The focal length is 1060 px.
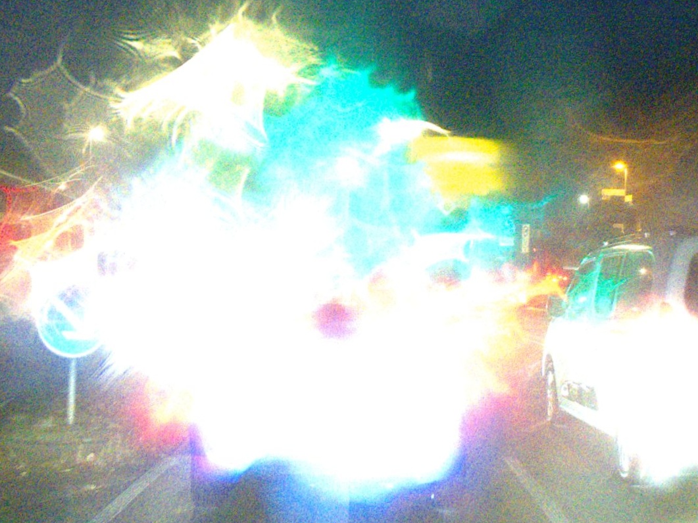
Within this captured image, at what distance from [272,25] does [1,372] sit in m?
4.22

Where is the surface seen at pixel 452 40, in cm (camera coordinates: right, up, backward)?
(420, 852, -4277)

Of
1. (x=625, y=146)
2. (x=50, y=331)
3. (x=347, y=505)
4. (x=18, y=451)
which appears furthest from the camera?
(x=625, y=146)

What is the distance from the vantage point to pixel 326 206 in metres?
6.11

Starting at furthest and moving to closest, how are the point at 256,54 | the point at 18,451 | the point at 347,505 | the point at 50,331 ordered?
the point at 256,54 → the point at 50,331 → the point at 18,451 → the point at 347,505

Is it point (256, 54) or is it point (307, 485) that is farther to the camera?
point (256, 54)

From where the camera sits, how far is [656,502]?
279 inches

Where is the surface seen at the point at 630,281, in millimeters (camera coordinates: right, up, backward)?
(2259, -152, -8465)

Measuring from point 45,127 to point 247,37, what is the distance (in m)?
8.57

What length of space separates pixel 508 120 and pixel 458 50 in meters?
3.39

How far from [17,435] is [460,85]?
119 feet

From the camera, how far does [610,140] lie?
42003mm

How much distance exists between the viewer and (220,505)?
607 centimetres

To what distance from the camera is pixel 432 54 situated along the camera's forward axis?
42941 mm

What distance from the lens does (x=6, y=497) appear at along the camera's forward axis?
28.0 ft

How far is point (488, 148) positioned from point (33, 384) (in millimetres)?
36004

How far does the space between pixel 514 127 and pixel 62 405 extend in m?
34.4

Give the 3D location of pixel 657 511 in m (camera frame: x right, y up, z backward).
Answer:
(1.99, -1.54, -6.80)

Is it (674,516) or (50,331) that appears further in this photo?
(50,331)

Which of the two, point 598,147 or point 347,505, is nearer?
point 347,505

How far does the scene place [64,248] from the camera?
7310 cm

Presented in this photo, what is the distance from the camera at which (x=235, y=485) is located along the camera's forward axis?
238 inches

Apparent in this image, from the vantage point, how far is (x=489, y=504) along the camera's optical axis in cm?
614
